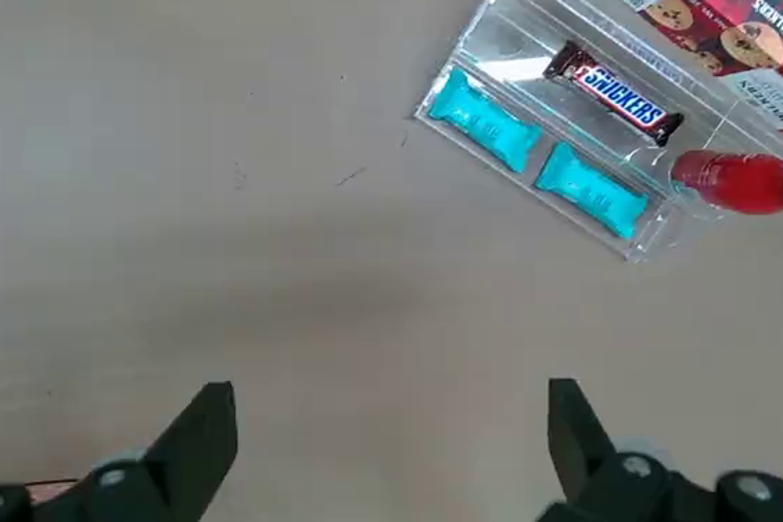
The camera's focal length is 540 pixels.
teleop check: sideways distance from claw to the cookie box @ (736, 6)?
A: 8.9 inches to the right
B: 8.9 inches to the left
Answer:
A
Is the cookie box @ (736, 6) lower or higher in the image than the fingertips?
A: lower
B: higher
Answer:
B
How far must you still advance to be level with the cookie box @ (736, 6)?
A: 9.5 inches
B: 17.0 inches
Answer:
A
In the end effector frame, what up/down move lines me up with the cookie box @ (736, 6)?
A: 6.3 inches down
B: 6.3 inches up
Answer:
B
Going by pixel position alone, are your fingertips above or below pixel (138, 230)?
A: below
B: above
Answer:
A
